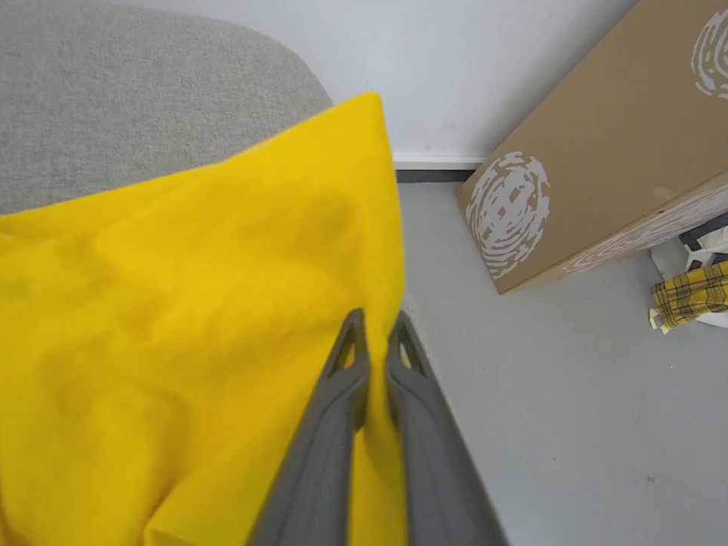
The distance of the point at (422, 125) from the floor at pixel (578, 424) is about 23.7 inches.
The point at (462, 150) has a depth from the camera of 29.0 inches.
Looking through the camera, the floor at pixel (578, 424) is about 26.0 inches away.
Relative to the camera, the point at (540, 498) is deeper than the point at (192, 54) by 12.8 inches.
